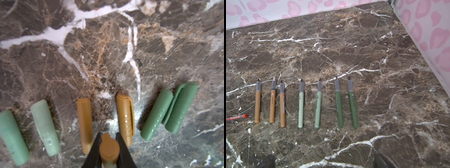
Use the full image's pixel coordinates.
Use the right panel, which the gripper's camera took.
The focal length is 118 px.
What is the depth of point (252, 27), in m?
0.480
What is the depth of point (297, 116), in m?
0.288
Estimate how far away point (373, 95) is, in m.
0.291
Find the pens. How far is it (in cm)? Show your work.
Location: (300, 110)
Edge pixels: (300, 128), (302, 79)
Size in the image = √((302 - 300)² + (128 - 79)²) = 49 px
Real size ≈ 12.2 cm
Distance = focal length · real size / size in the image = 118 · 12.2 / 49 = 29.4 cm
